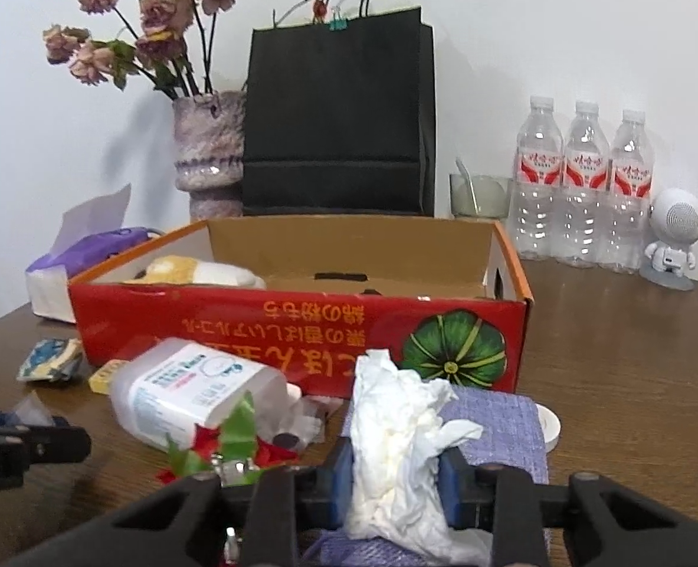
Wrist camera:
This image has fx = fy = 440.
Which one is closer to the lens, the spot at 366,254 or the spot at 373,530, in this image? spot at 373,530
What distance is the spot at 507,401 from the camera at, in m? 0.209
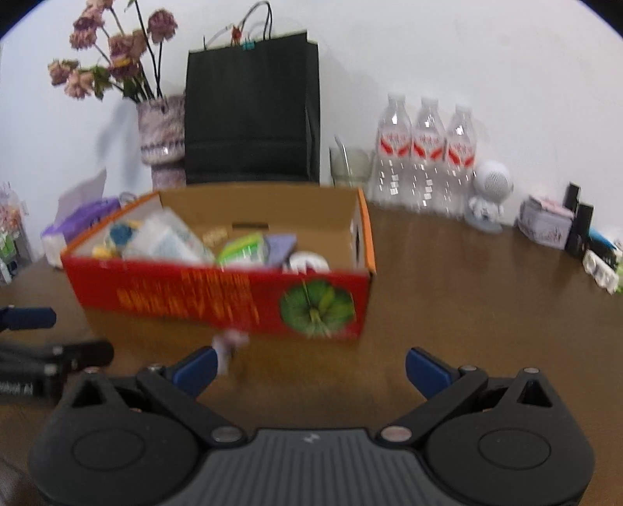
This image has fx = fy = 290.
Which one is closer to the lens, the spot at 554,266 or the spot at 213,406, in this image? spot at 213,406
What distance is the spot at 506,306 from the camera at, in m? 0.286
